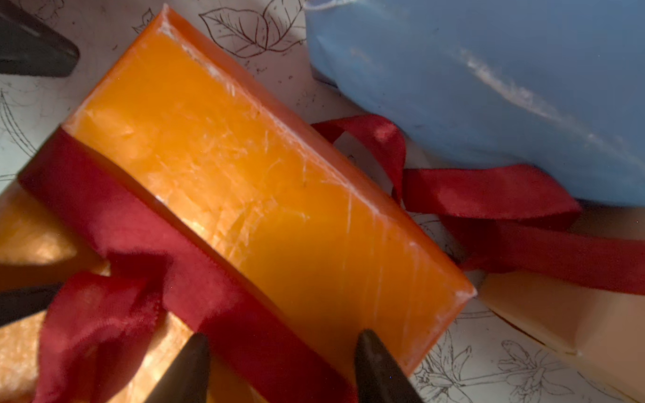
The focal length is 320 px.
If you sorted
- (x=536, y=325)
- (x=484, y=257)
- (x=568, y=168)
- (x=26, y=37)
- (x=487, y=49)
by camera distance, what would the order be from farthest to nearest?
(x=484, y=257) > (x=536, y=325) > (x=568, y=168) > (x=487, y=49) > (x=26, y=37)

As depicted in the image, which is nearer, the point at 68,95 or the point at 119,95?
the point at 119,95

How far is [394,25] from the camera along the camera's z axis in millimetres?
101

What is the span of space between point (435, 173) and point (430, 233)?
2.00 inches

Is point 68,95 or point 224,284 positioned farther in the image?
point 68,95

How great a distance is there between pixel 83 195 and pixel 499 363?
219 mm

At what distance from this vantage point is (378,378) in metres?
0.082

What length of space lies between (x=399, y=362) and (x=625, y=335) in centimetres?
9.1

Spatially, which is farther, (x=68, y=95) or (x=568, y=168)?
(x=68, y=95)

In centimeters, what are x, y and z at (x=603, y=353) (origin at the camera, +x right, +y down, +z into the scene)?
(10.0, 5.0, 13.5)

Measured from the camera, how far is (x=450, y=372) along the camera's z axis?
0.195 m

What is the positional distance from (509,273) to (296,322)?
0.420ft

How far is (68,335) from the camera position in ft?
0.235

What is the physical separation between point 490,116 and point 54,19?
0.219m

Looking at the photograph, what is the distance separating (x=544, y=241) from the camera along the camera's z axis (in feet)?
0.465

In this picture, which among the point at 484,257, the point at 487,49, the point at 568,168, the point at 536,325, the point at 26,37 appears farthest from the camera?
the point at 484,257

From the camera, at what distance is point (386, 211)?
0.338 feet

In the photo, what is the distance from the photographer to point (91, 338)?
74 millimetres

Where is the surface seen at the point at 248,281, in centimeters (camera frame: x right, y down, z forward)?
(-2.3, 2.2, 9.6)

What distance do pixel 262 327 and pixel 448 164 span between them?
135mm

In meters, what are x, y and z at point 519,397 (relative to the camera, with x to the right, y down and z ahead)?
(0.107, 0.100, 0.202)

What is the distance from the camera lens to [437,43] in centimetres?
10.3

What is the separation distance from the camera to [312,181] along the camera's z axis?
97 mm
